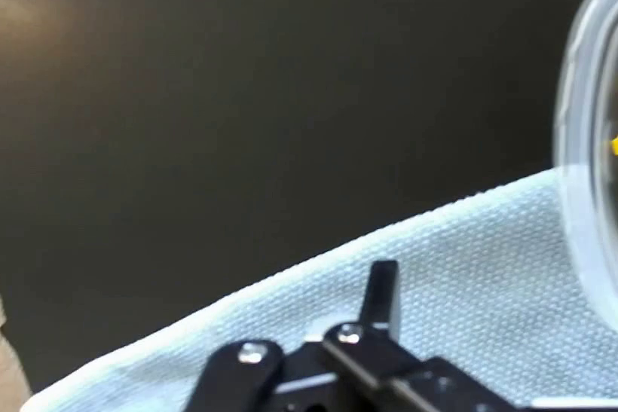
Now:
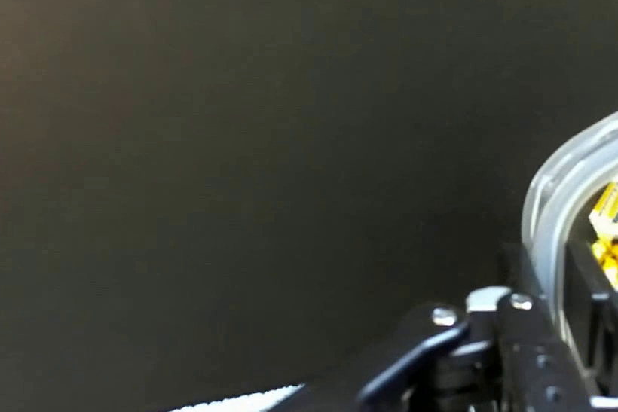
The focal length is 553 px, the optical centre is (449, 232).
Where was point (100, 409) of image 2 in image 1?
[317, 237]
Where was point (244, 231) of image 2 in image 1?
[397, 84]
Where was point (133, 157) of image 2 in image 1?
[310, 40]
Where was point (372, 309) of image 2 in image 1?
[502, 132]
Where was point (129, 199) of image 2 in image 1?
[312, 75]
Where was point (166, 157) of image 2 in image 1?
[333, 36]
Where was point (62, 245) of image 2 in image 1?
[274, 118]
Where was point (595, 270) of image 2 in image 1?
moved
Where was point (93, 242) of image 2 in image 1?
[294, 112]
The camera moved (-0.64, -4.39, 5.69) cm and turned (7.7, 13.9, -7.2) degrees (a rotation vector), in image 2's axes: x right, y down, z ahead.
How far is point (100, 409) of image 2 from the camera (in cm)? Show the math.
Same point in image 1: (317, 237)
Lens distortion: small
With the camera's turn undone = (317, 237) rotated by (-7.7, -13.9, 7.2) degrees = (157, 289)
Disparity in y = 289 − 409 = -120 px
Pixels from centre = 289 − 232 = 57 px
Depth = (focal length × move down − pixels from centre × move ahead) / disparity = (553 × (-4.39) − 57 × 5.69) / (-120) = (-2427.67 − 324.33) / (-120) = -2752 / (-120) = 22.9 cm
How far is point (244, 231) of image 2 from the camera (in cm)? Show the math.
Same point in image 1: (397, 84)
Lens distortion: small
With the camera's turn undone = (397, 84) rotated by (-7.7, -13.9, 7.2) degrees = (275, 142)
Disparity in y = 142 − 231 = -89 px
Pixels from centre = 142 − 232 = -90 px
Depth = (focal length × move down − pixels from centre × move ahead) / disparity = (553 × (-4.39) − (-90) × 5.69) / (-89) = (-2427.67 − (-512.1)) / (-89) = -1915.57 / (-89) = 21.5 cm
